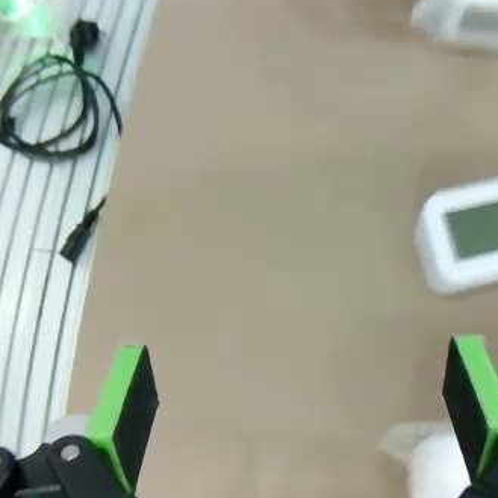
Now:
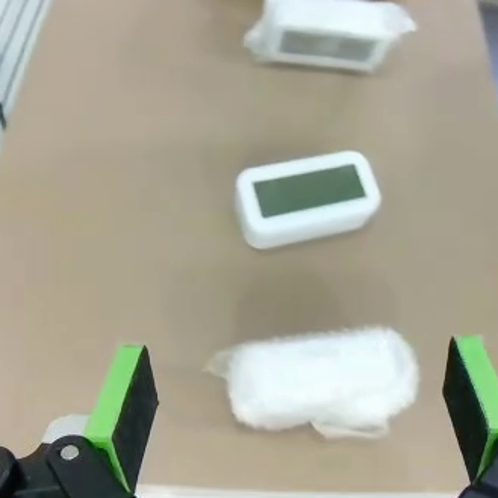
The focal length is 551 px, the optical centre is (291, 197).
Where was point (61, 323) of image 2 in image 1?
[199, 386]
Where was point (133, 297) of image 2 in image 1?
[291, 355]
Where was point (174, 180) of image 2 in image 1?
[338, 202]
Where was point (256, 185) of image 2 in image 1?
[448, 216]
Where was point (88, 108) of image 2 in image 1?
[222, 107]
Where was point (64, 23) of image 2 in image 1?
out of view
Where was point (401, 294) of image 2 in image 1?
out of view
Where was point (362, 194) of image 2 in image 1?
out of view
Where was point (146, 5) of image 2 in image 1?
out of view
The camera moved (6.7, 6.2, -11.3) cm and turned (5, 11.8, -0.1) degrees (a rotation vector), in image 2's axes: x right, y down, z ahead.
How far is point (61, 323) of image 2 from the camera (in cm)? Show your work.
Same point in image 1: (199, 386)
Lens distortion: too large to triangulate
Estimated depth ≈ 48.3 cm
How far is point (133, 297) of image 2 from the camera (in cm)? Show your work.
Same point in image 1: (291, 355)
Lens distortion: too large to triangulate
Estimated depth ≈ 50.6 cm
